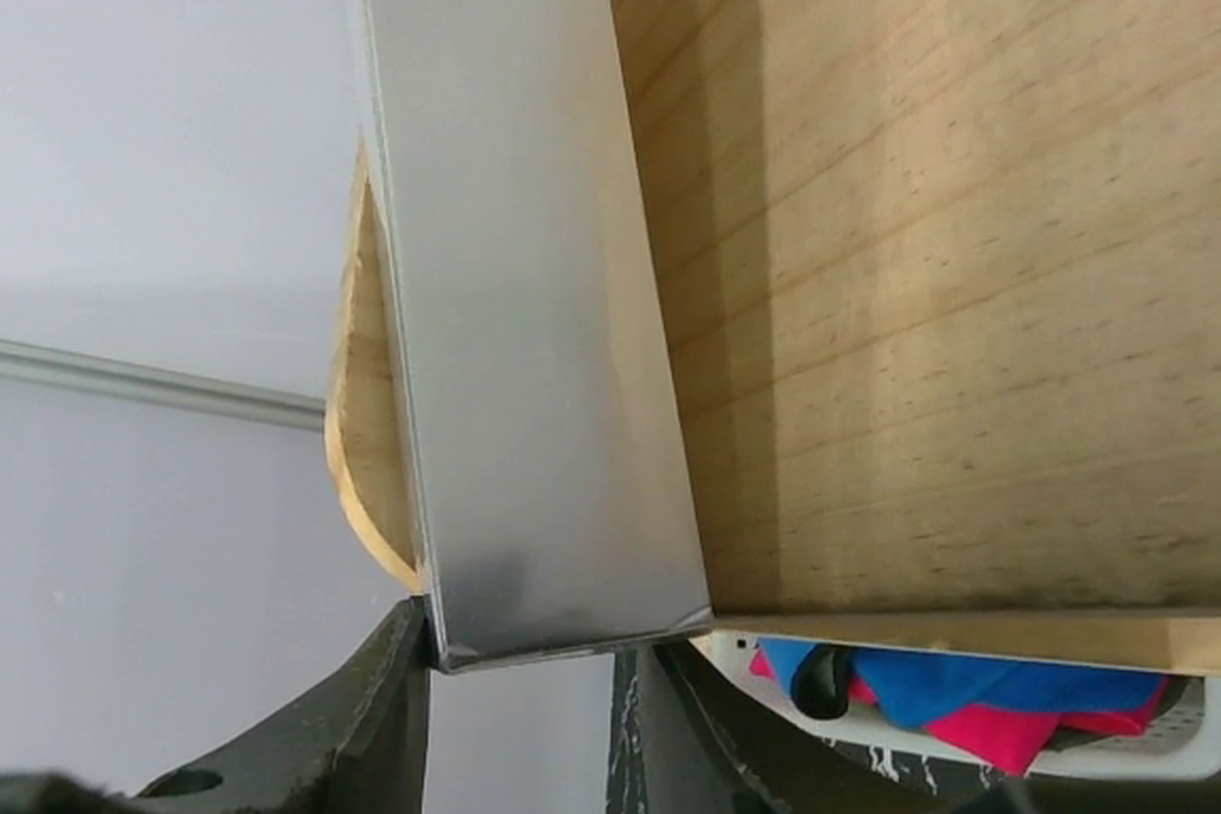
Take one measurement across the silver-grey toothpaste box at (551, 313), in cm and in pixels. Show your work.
Real size ~ 3.9 cm
Opposite edges: (390, 339), (658, 296)
Size in pixels = sqrt((658 - 390)**2 + (339 - 296)**2) = 271 px
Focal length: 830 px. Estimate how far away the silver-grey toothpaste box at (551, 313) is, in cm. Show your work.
Depth = focal length * real size / size in pixels = 830 * 3.9 / 271 = 11.9 cm
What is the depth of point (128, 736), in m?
0.80
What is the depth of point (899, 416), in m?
0.10
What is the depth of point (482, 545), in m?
0.11
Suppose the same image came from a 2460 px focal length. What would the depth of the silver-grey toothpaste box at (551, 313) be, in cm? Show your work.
Depth = focal length * real size / size in pixels = 2460 * 3.9 / 271 = 35.4 cm
